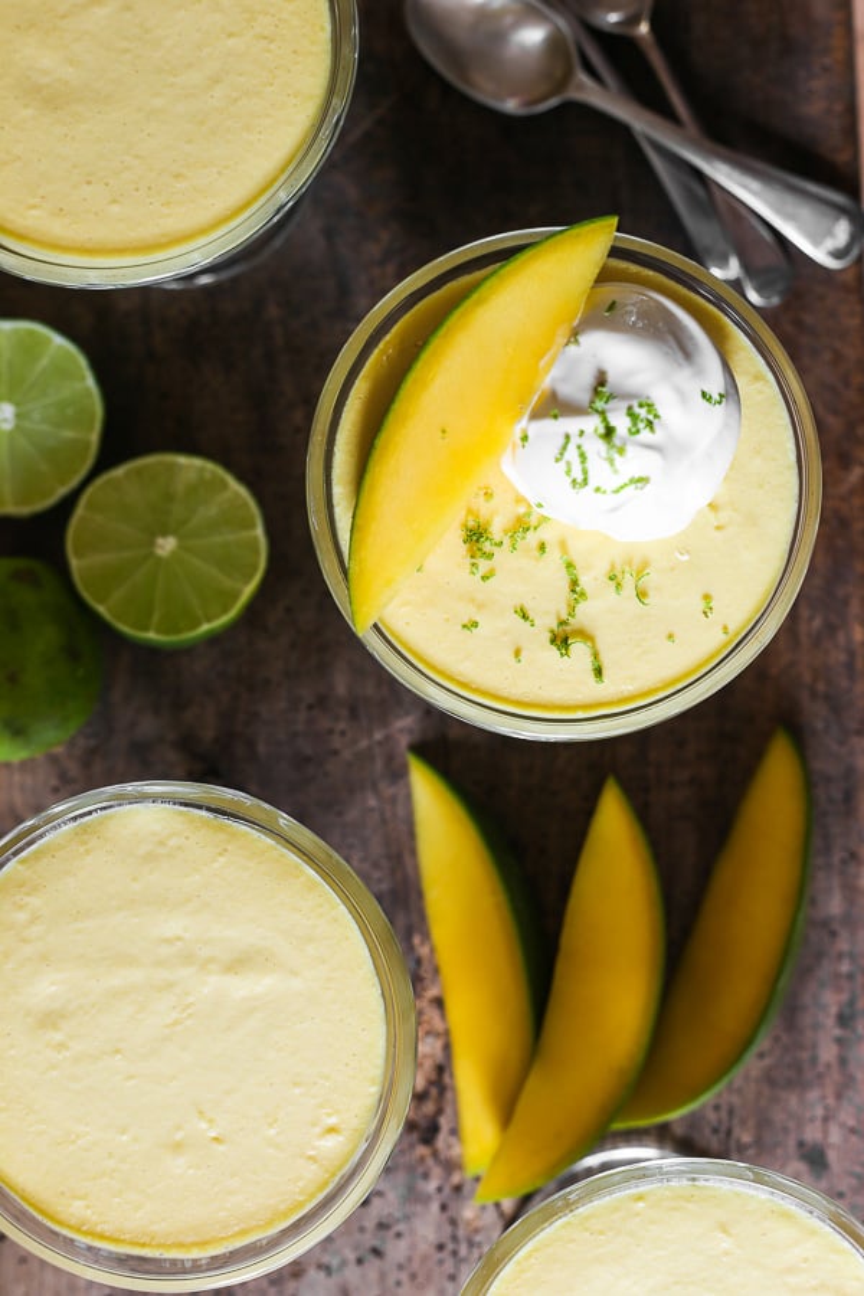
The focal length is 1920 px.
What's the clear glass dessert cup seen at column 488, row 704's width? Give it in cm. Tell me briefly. Edge to edge, the clear glass dessert cup seen at column 488, row 704 spans 10.2 cm.
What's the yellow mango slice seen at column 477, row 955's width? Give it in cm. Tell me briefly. Edge to edge, the yellow mango slice seen at column 477, row 955 spans 2.1 cm.
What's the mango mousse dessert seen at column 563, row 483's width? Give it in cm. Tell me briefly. Edge to edge, the mango mousse dessert seen at column 563, row 483 spans 9.8 cm.
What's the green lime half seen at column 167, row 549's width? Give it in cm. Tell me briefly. Edge to edge, the green lime half seen at column 167, row 549 spans 4.3 cm.
